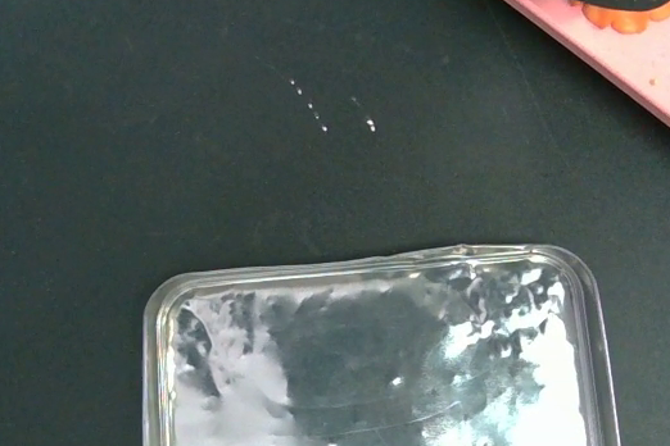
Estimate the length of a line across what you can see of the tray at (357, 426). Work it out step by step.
Physical size ≈ 19.5 cm
Edges: (144, 426), (616, 426)
Apparent size = 616 - 144 = 472 px
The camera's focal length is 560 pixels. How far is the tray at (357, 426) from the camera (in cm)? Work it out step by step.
Distance = focal length · physical size / apparent size = 560 · 19.5 / 472 = 23.1 cm
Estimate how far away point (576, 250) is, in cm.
22.9
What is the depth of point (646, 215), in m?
0.227
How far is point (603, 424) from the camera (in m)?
0.221
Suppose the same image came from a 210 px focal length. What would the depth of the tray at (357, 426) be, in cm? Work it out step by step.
Distance = focal length · physical size / apparent size = 210 · 19.5 / 472 = 8.7 cm
